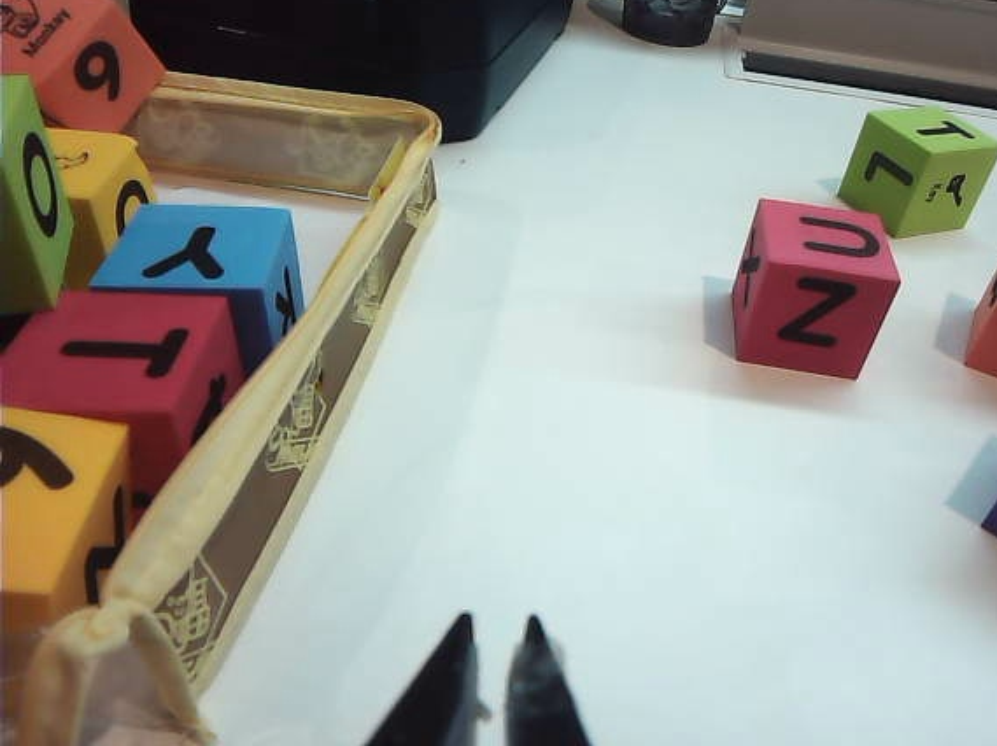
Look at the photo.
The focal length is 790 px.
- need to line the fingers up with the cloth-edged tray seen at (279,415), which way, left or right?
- Left
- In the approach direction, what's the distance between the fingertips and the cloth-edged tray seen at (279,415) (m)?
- Approx. 0.109 m
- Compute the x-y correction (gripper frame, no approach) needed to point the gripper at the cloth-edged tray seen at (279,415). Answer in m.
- 0.071 m to the left; 0.044 m down
